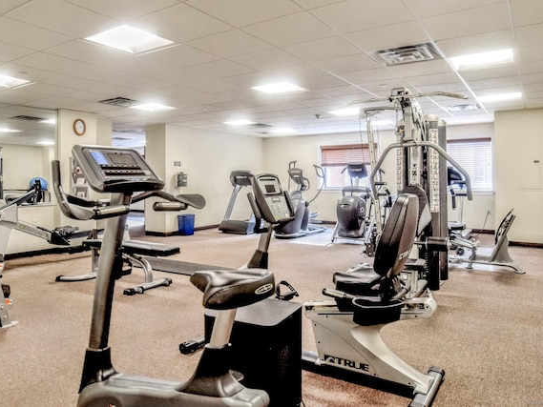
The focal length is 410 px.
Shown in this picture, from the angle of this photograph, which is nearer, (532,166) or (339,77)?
(339,77)

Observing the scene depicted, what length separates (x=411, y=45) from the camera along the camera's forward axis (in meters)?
3.84

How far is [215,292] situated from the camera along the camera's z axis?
1174mm

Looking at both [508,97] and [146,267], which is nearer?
[146,267]

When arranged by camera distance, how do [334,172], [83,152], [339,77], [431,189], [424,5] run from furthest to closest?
1. [334,172]
2. [339,77]
3. [431,189]
4. [424,5]
5. [83,152]

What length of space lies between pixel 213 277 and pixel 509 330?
9.55 ft

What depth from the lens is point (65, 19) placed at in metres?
3.17

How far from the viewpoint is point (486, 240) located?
7.86 m

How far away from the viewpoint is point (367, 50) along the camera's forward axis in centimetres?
400

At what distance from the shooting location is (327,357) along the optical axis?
94.4 inches

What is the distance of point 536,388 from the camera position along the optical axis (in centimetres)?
228

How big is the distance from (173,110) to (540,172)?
21.1ft

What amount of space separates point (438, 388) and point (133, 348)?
1.97m

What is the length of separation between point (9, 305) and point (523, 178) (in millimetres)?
7765

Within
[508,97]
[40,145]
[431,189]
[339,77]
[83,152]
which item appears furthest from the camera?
[40,145]

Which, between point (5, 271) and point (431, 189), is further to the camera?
point (5, 271)

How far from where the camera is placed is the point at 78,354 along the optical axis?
9.09 feet

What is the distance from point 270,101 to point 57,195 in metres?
5.28

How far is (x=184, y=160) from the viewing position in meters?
9.17

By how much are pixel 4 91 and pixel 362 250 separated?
5782 mm

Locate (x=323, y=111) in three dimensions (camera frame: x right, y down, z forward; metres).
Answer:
(0.95, -1.65, 7.44)

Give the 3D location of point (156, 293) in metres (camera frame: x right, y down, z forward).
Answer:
(-1.19, 0.93, 4.26)

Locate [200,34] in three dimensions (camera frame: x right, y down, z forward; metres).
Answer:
(-0.61, -1.45, 3.55)
